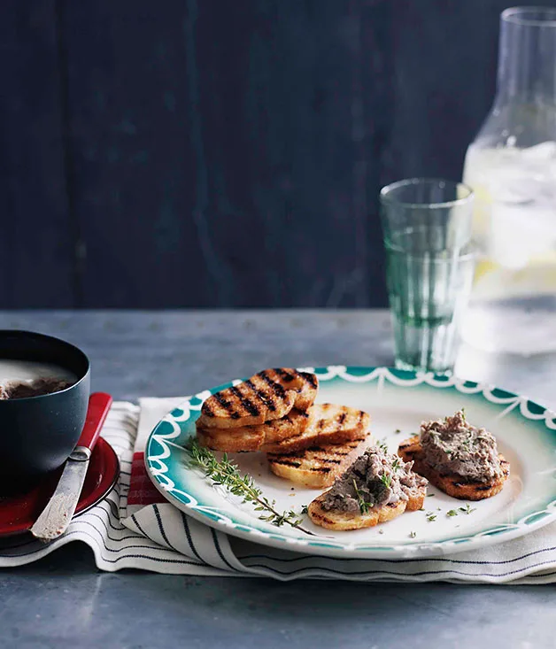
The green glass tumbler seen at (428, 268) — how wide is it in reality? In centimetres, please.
6.5cm

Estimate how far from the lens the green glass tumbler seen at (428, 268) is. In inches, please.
42.9in

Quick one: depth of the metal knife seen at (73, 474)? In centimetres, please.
86.1cm

